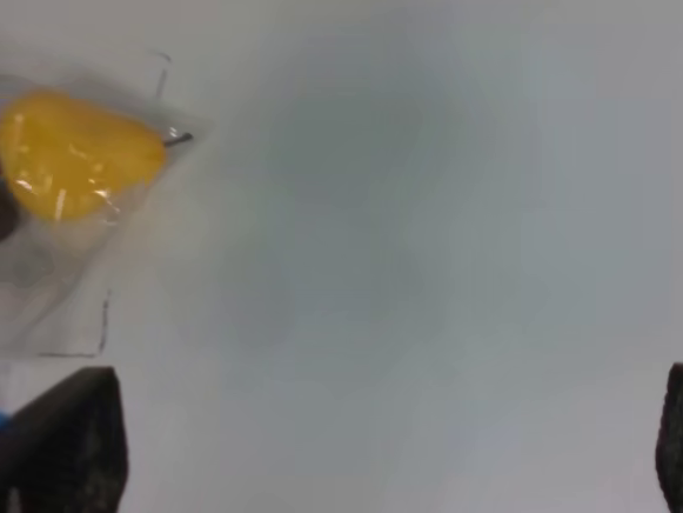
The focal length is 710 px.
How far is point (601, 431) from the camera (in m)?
0.413
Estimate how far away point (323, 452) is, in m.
0.399
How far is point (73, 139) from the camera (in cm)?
41.9
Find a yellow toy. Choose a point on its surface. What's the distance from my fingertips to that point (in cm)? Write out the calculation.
Where the fingertips would meet: pixel (387, 410), depth ~ 12.0 cm
Yellow toy: pixel (71, 166), depth ~ 42.2 cm
Forward = object depth - fingertip depth = 42.2 - 12.0 = 30.2 cm
Right of the fingertips ~ -17.9 cm
Down from the fingertips ~ -6.8 cm
Total distance = sqrt(forward**2 + right**2 + down**2) = sqrt(30.2**2 + (-17.9)**2 + (-6.8)**2) = 35.8 cm
